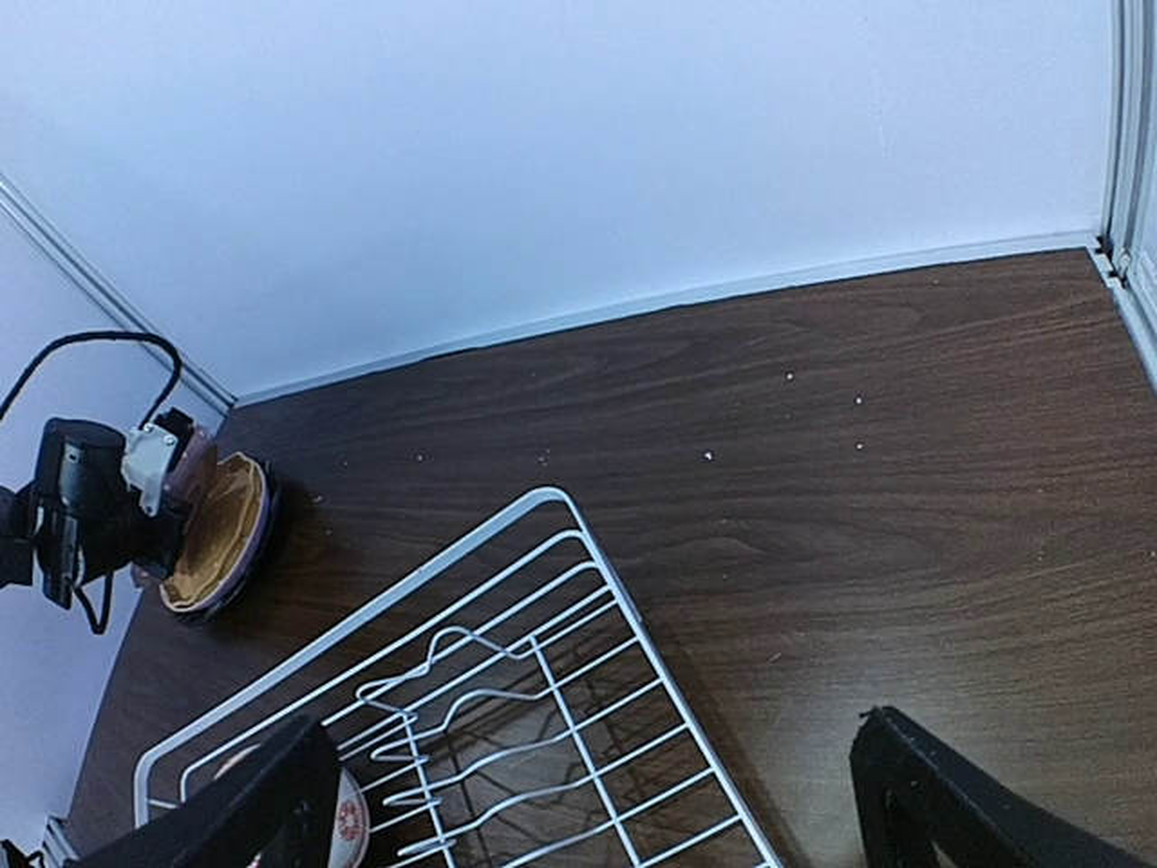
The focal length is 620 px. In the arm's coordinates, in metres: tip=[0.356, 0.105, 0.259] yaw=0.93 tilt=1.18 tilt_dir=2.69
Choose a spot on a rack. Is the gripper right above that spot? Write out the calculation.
Rack: pixel (508, 718)
Where the gripper would land: (801, 820)
Gap right in the picture ≈ -0.176 m
Gap up in the picture ≈ 0.083 m
Picture right, in the arm's axes = (cos(yaw), sin(yaw)) = (cos(0.93), sin(0.93)) = (0.598, 0.802)
Picture up, in the arm's axes = (-sin(yaw), cos(yaw)) = (-0.802, 0.598)
Move = gap right × picture right + gap up × picture up = -0.176 × (0.598, 0.802) + 0.083 × (-0.802, 0.598) = (-0.172, -0.092) m
Target = tip + move = (0.356, 0.105) + (-0.172, -0.092) = (0.184, 0.013) m
Distance to move = √((-0.172)² + (-0.092)²) = 0.195 m
Lined up (within 0.02 m)? 0.195 ≥ 0.02, so no
